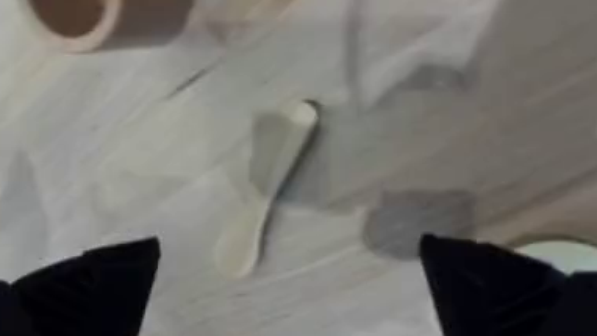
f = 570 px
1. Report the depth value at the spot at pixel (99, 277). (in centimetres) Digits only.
18.3
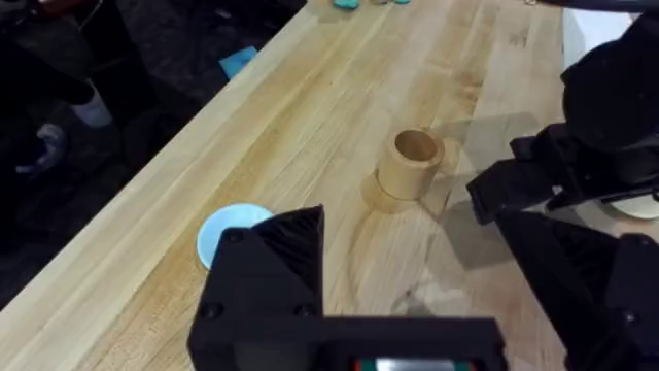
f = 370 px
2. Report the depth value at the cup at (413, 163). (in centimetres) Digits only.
36.7
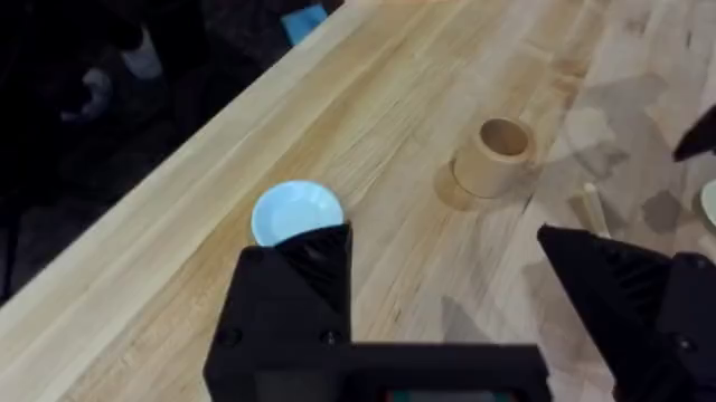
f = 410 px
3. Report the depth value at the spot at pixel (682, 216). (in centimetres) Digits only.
40.7
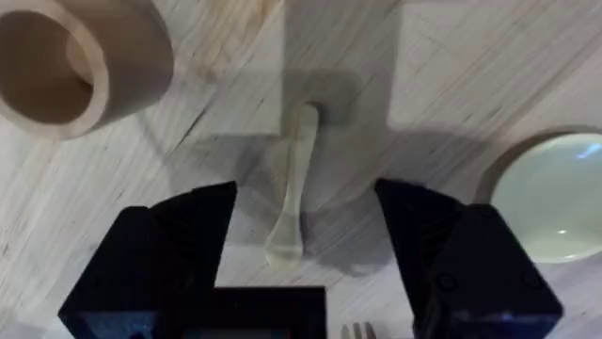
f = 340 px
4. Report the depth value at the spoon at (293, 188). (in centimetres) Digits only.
20.5
